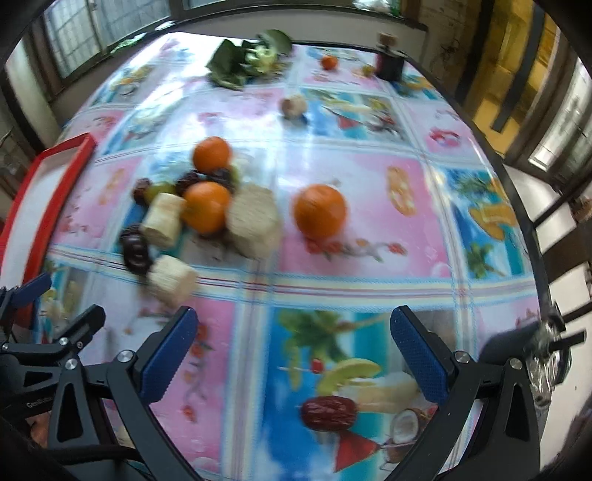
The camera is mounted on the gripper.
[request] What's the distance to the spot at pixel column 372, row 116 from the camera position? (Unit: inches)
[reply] 9 in
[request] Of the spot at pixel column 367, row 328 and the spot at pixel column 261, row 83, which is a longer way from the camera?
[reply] the spot at pixel column 261, row 83
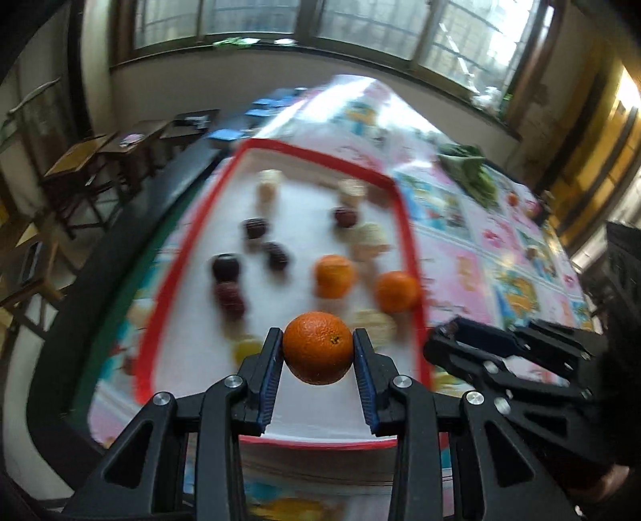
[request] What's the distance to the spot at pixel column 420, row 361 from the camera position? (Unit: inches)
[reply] 7 in
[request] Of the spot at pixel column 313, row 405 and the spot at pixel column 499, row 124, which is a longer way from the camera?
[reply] the spot at pixel column 499, row 124
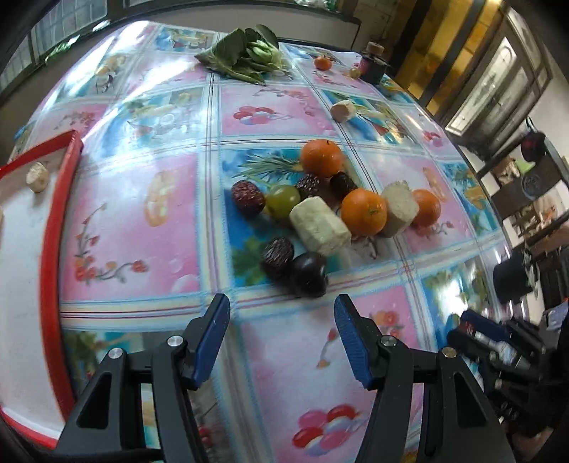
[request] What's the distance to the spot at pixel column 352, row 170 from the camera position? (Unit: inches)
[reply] 8 in
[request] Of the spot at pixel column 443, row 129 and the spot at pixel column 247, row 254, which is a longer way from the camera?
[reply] the spot at pixel column 443, row 129
